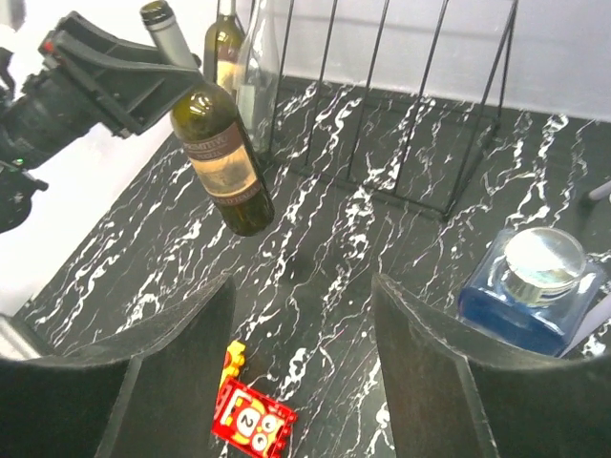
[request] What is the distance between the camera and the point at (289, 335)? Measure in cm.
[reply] roughly 52.9 centimeters
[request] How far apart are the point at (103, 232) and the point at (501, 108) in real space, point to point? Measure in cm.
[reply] roughly 75.8 centimeters
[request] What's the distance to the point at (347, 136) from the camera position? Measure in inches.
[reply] roughly 27.1 inches
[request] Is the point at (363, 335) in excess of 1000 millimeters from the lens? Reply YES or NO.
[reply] NO
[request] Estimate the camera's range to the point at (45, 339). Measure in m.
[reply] roughly 0.654 meters
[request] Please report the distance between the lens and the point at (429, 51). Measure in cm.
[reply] roughly 62.3 centimeters
